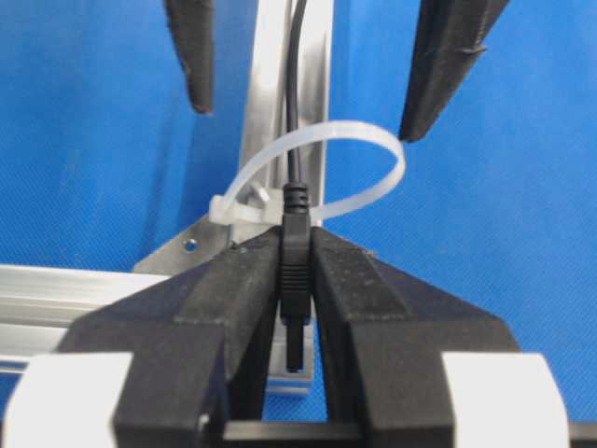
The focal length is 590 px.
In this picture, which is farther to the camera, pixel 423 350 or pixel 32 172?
pixel 32 172

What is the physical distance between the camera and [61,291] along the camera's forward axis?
0.578 ft

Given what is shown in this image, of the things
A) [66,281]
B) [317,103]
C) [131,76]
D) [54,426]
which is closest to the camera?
[54,426]

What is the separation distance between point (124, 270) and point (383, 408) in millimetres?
162

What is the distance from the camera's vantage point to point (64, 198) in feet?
0.727

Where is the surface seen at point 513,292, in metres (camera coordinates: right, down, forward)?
(0.081, 0.026, 0.213)

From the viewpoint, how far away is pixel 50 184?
224 millimetres

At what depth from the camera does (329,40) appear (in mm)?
233

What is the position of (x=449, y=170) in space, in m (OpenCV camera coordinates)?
(0.063, -0.020, 0.234)

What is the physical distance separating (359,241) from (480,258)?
4.5 centimetres

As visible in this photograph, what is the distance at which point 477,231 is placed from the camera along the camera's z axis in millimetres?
223

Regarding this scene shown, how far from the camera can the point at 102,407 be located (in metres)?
0.062

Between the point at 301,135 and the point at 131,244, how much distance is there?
0.331 feet

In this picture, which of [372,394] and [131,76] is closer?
[372,394]

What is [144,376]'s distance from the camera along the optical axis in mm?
66

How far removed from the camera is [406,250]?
218 millimetres
